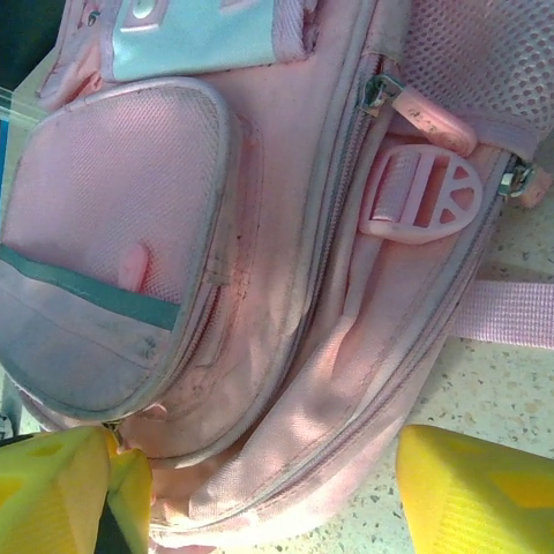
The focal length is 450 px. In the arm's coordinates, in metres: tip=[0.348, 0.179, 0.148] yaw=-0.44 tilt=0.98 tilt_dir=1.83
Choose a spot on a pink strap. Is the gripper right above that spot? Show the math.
Pink strap: pixel (532, 317)
Where the gripper would land: (477, 416)
Error right in the picture ≈ 0.026 m
Error up in the picture ≈ 0.039 m
Picture right, in the arm's axes = (cos(yaw), sin(yaw)) = (cos(-0.44), sin(-0.44)) = (0.905, -0.426)
Picture up, in the arm's axes = (-sin(yaw), cos(yaw)) = (0.426, 0.905)
Move = error right · picture right + error up · picture up = 0.026 · (0.905, -0.426) + 0.039 · (0.426, 0.905) = (0.040, 0.024) m
Target = tip + move = (0.348, 0.179) + (0.040, 0.024) = (0.388, 0.203) m
Distance to move = √(0.040² + 0.024²) = 0.047 m
Lined up (within 0.02 m)? 0.047 ≥ 0.02, so no
